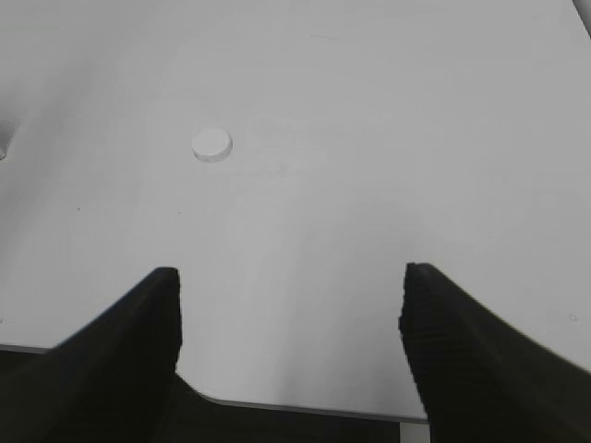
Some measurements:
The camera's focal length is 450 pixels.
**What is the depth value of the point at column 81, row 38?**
About 58.7 cm from the camera.

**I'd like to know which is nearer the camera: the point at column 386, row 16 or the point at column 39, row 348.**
The nearer one is the point at column 39, row 348.

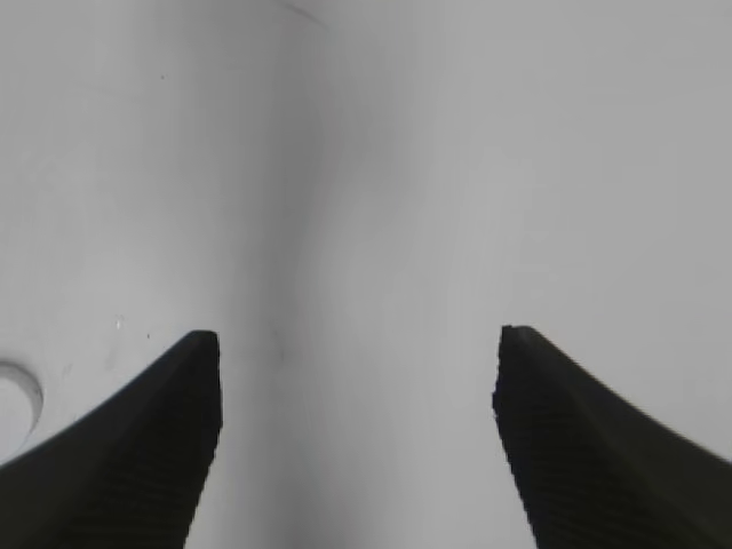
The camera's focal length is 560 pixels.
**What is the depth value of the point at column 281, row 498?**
About 29.3 cm from the camera.

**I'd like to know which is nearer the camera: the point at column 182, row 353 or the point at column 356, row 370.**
The nearer one is the point at column 182, row 353.

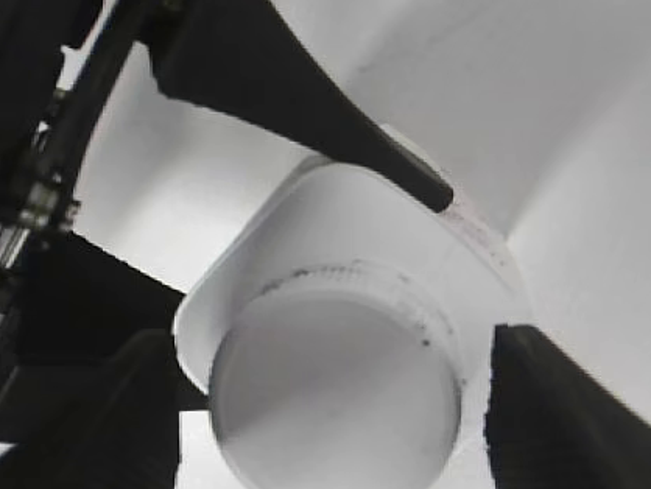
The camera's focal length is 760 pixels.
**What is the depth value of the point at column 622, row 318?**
About 23.2 cm from the camera.

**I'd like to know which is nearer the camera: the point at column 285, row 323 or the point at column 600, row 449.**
The nearer one is the point at column 600, row 449.

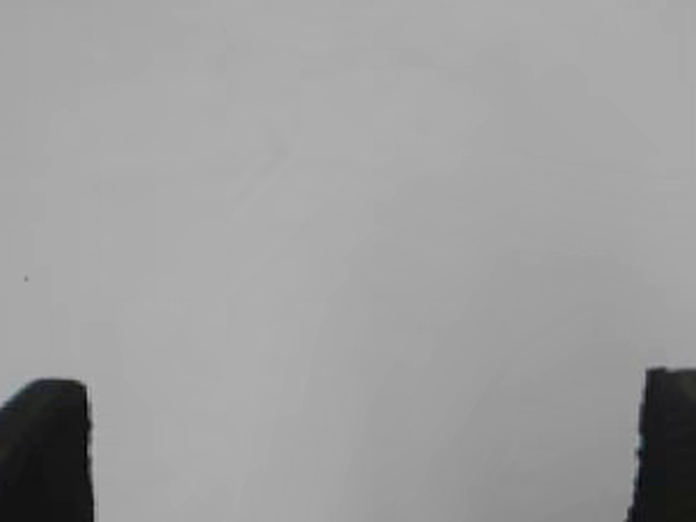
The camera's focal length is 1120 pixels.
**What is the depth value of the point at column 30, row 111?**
About 47.1 cm from the camera.

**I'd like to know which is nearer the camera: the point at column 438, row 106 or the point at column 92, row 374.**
The nearer one is the point at column 92, row 374.

